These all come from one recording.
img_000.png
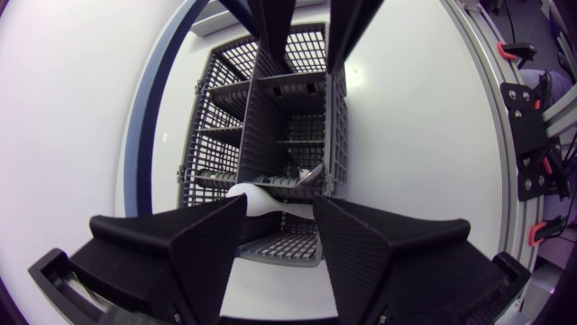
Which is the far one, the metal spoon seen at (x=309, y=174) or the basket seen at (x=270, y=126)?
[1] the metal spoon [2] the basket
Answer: [2] the basket
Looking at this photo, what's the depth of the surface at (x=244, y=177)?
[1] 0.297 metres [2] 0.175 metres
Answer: [2] 0.175 metres
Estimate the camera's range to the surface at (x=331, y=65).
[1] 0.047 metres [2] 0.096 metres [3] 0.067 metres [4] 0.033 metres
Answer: [2] 0.096 metres
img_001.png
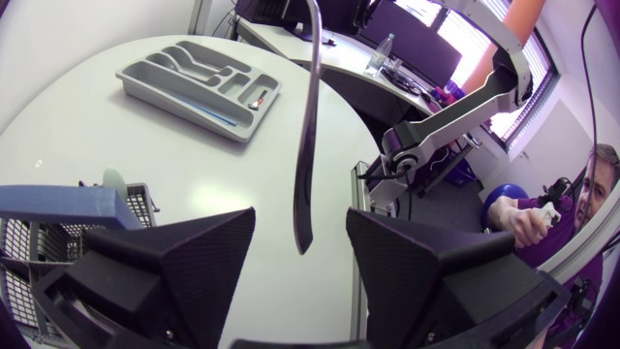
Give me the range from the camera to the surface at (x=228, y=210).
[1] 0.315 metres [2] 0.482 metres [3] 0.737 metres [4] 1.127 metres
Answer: [1] 0.315 metres
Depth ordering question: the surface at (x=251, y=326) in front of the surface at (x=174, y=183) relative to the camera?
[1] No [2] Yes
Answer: [2] Yes
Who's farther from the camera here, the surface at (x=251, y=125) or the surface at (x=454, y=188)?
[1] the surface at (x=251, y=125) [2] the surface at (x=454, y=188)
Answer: [2] the surface at (x=454, y=188)
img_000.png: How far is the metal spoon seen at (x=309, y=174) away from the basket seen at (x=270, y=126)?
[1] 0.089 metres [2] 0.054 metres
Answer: [1] 0.089 metres
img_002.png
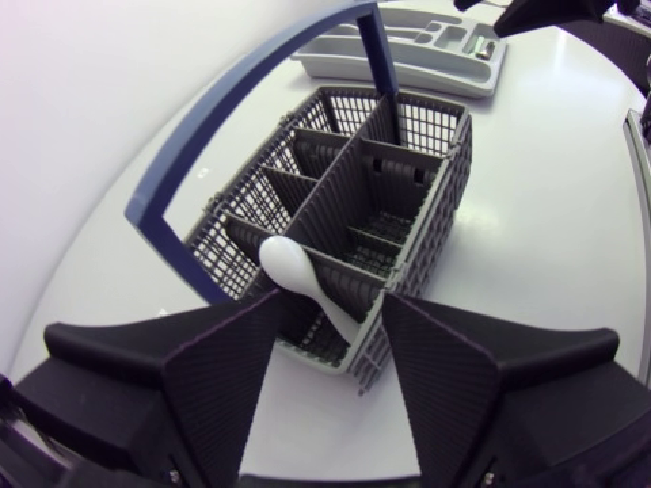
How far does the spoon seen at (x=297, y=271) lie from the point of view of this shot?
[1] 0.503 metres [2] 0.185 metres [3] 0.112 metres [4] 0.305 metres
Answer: [2] 0.185 metres
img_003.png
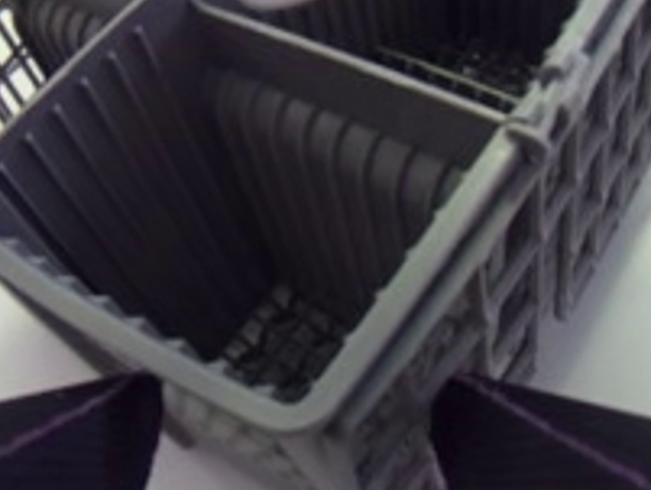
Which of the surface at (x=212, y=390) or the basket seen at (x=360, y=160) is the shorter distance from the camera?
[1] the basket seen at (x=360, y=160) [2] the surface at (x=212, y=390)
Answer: [2] the surface at (x=212, y=390)
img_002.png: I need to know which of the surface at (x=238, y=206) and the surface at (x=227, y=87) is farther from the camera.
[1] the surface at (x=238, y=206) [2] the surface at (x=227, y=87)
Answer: [1] the surface at (x=238, y=206)
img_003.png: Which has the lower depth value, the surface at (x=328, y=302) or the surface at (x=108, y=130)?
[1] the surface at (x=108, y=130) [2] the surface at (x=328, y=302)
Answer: [1] the surface at (x=108, y=130)
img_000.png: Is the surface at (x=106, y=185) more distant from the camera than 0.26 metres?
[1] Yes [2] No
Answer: [1] Yes
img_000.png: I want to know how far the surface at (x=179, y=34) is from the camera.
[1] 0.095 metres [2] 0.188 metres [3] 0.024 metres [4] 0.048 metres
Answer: [1] 0.095 metres
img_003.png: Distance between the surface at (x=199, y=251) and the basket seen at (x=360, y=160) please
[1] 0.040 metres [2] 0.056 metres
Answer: [2] 0.056 metres
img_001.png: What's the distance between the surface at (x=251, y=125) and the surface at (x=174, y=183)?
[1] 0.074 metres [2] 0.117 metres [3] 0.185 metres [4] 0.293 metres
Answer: [3] 0.185 metres
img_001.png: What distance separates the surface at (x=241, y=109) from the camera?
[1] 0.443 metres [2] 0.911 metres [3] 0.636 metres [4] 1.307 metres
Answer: [1] 0.443 metres
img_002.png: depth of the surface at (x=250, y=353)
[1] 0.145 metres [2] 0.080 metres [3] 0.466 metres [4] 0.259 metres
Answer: [2] 0.080 metres
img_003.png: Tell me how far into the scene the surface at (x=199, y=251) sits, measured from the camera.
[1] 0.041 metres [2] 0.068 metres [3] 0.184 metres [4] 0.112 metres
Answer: [3] 0.184 metres
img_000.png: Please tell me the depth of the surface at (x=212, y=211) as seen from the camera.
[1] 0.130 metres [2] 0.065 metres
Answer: [2] 0.065 metres
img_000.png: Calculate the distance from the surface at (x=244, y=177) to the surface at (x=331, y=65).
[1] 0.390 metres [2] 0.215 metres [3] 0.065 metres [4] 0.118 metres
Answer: [4] 0.118 metres
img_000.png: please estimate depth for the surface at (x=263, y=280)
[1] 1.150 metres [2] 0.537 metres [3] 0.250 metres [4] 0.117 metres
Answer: [3] 0.250 metres
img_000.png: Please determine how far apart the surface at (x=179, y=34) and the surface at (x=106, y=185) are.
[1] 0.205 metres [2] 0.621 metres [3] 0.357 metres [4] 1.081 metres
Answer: [2] 0.621 metres
